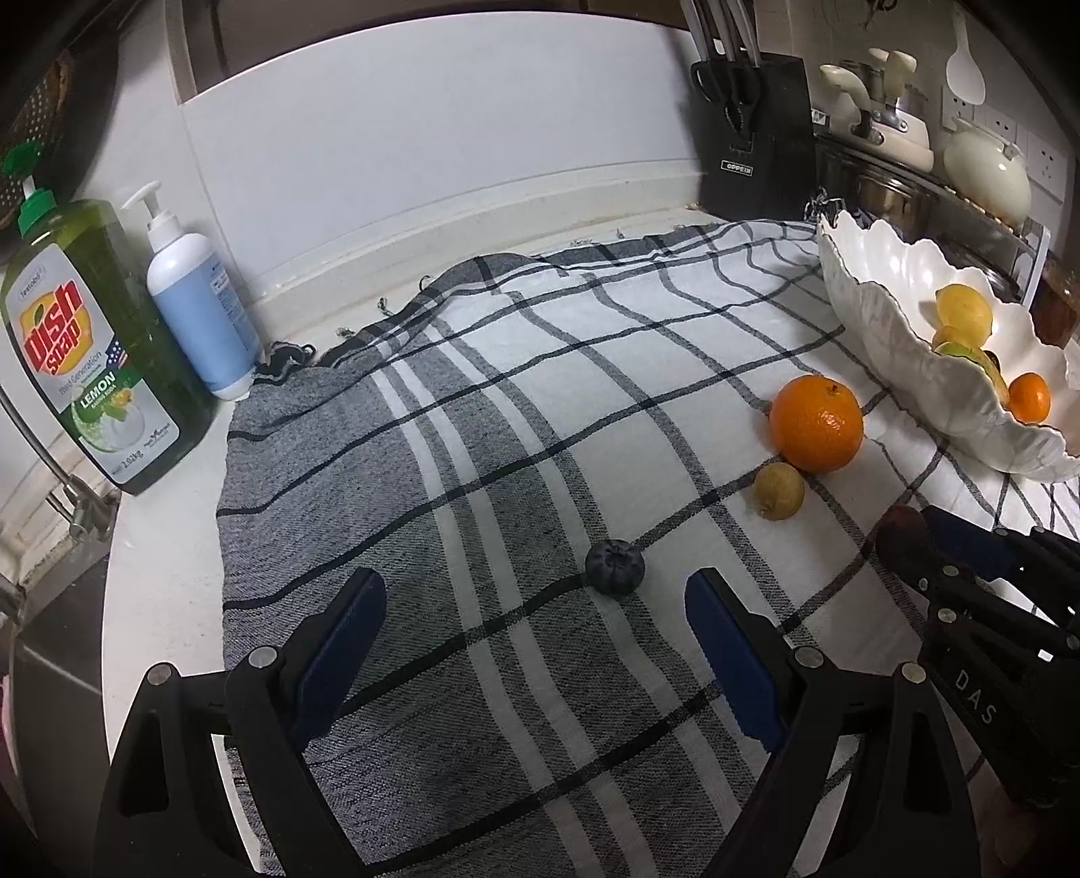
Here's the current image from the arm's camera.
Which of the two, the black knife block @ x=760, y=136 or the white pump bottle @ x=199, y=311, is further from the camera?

The black knife block

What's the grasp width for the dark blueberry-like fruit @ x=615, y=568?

0.022 meters

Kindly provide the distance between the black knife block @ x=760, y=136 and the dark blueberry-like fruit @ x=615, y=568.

0.467 meters

